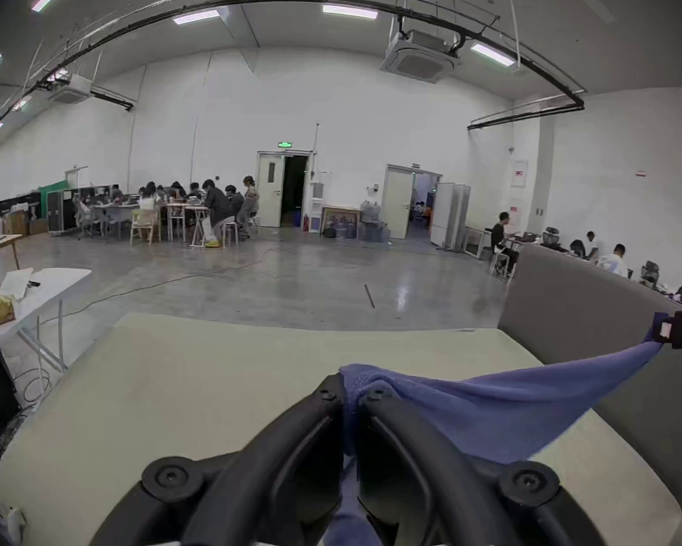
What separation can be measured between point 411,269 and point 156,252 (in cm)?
449.9

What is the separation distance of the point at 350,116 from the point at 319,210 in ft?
9.153

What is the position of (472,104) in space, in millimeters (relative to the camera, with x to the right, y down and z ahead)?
(4130, -5403, 6075)

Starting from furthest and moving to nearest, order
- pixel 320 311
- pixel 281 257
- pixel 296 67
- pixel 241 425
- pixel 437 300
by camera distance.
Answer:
pixel 296 67, pixel 281 257, pixel 437 300, pixel 320 311, pixel 241 425

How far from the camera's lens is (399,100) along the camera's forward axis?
597.1cm

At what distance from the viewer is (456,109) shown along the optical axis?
6.131 meters

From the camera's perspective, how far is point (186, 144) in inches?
224.36

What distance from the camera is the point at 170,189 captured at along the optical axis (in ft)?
16.181

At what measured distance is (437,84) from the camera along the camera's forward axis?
19.099ft

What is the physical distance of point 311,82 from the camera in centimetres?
558.9

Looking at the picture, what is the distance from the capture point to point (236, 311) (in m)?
2.155

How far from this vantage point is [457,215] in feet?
20.286

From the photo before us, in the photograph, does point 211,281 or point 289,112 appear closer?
point 211,281

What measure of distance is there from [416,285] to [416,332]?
7.959ft

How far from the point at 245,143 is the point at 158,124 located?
3037 mm

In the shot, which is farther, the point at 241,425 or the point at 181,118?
the point at 181,118

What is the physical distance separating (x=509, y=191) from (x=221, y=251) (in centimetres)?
858.0

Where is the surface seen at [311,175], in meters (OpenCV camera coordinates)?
(-0.819, -2.632, 6.460)

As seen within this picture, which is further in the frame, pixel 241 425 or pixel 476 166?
pixel 476 166

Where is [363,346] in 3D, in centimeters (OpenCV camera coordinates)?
(9.1, 30.4, 100.3)

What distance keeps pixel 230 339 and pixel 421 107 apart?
776.8 centimetres

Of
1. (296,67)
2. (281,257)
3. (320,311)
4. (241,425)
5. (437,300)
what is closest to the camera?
(241,425)

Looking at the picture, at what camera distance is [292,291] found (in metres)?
2.789
